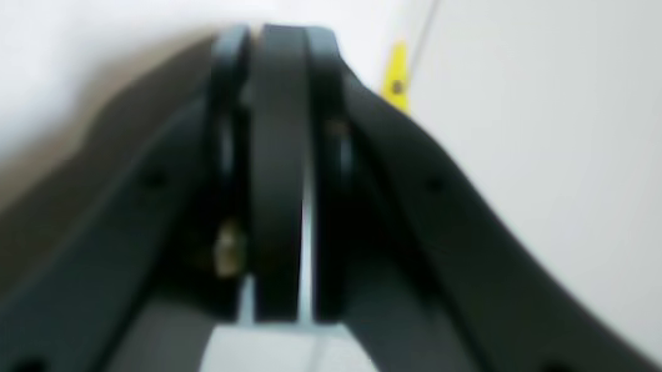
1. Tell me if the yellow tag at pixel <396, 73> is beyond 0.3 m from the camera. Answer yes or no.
no
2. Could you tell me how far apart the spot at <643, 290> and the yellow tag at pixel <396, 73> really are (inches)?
~6 in
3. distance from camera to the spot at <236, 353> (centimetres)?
~18 cm
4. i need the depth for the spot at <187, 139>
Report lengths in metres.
~0.09 m
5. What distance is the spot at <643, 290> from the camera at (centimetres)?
~27 cm
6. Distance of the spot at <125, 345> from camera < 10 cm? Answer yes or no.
yes
